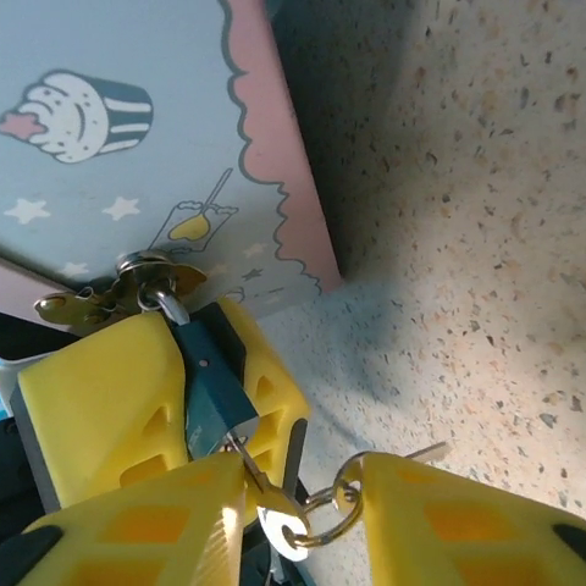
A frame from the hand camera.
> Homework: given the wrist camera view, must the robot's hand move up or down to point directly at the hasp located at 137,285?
Up.
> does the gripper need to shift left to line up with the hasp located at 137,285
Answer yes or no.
Yes.
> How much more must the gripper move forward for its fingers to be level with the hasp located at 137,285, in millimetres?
42 millimetres.
